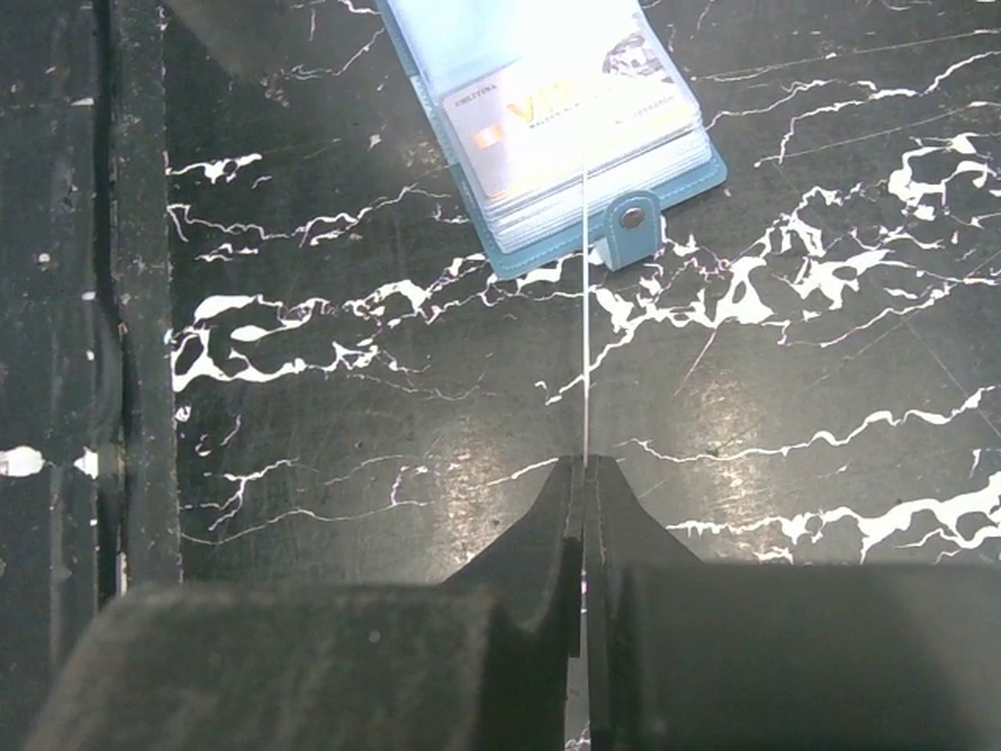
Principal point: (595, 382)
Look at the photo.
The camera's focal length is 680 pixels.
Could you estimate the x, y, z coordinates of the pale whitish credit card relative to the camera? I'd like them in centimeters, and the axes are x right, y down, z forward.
-3.3, -10.6, 27.0

